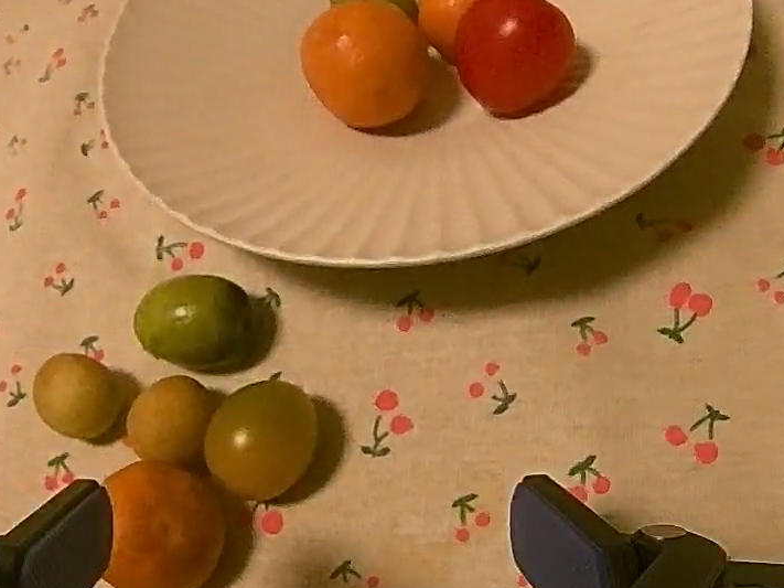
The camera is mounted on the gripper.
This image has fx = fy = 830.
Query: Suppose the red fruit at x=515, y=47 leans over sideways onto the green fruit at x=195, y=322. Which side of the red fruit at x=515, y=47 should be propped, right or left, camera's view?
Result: Left
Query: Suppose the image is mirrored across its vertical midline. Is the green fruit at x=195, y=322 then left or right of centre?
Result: Right
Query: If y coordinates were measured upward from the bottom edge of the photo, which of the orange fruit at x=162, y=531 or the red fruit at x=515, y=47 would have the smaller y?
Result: The orange fruit
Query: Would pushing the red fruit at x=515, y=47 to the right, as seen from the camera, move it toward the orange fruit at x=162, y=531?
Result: No
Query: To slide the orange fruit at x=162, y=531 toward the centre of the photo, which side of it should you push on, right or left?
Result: Left
